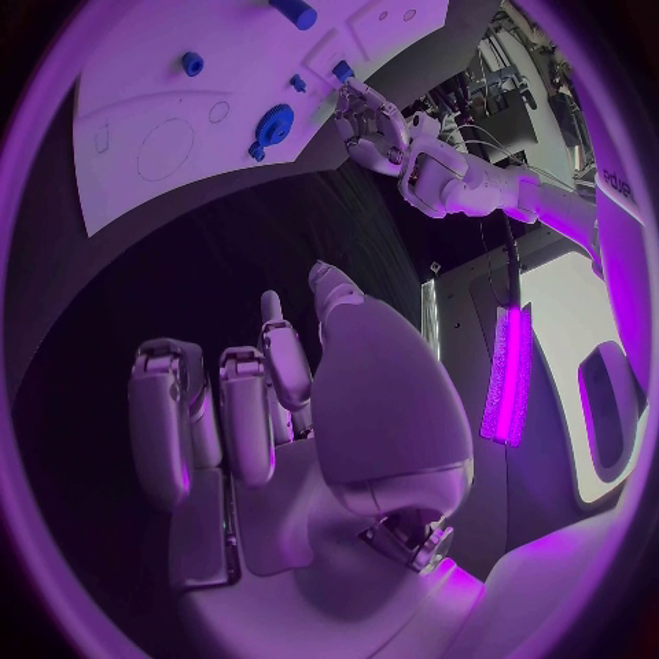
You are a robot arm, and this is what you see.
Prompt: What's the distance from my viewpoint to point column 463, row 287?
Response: 2.04 m

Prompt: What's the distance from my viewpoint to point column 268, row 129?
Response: 0.20 m

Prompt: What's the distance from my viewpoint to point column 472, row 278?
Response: 1.99 m

